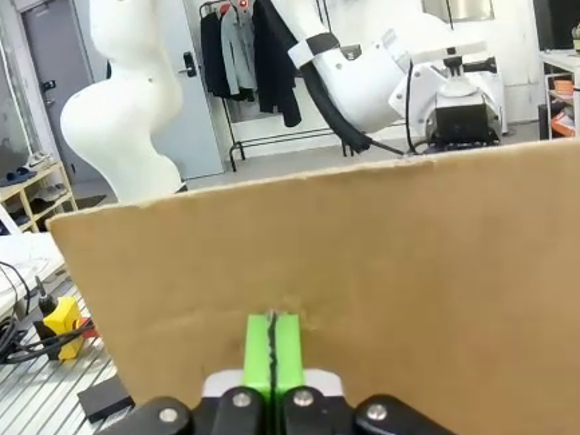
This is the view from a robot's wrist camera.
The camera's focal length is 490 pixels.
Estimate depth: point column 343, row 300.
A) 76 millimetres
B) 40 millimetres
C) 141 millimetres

C

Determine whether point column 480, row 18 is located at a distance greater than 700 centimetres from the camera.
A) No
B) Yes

A

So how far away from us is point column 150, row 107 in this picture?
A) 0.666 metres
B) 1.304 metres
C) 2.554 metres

A

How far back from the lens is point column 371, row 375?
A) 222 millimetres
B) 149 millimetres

B

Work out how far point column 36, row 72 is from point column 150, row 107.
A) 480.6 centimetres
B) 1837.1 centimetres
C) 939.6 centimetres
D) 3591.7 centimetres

A

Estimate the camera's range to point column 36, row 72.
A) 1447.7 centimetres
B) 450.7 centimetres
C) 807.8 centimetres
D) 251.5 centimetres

B

